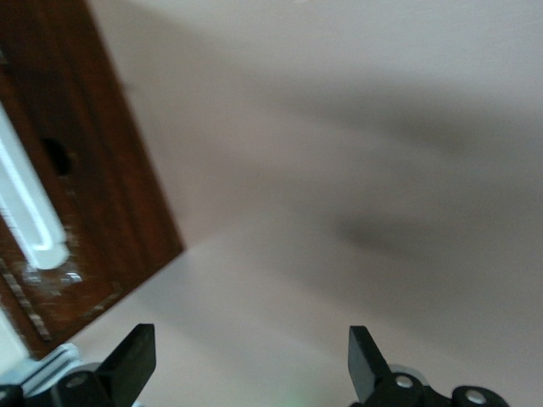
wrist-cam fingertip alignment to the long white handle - 21.3 centimeters left, 2.3 centimeters up
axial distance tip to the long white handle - 14.5 centimeters
